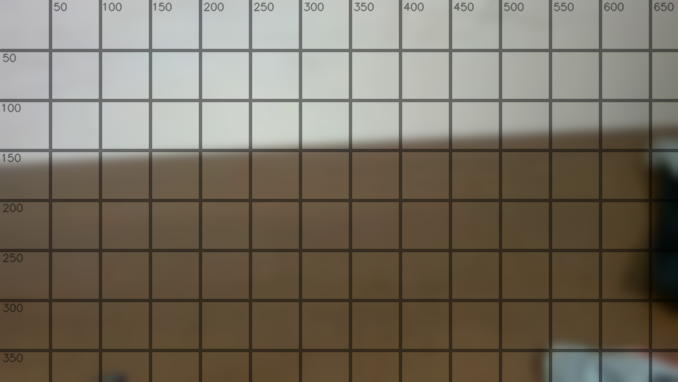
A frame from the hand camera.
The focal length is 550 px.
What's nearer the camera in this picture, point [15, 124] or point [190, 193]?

Point [190, 193]

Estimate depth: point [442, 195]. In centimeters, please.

Approx. 50.1 cm

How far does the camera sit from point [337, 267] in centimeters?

Approx. 41.9 cm

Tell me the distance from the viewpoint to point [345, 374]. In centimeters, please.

Approx. 32.2 cm

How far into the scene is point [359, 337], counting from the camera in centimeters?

Approx. 34.8 cm

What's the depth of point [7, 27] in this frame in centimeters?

Approx. 60.5 cm

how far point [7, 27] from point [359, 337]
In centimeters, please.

Approx. 51.8 cm

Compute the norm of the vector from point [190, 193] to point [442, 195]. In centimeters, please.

Approx. 25.3 cm

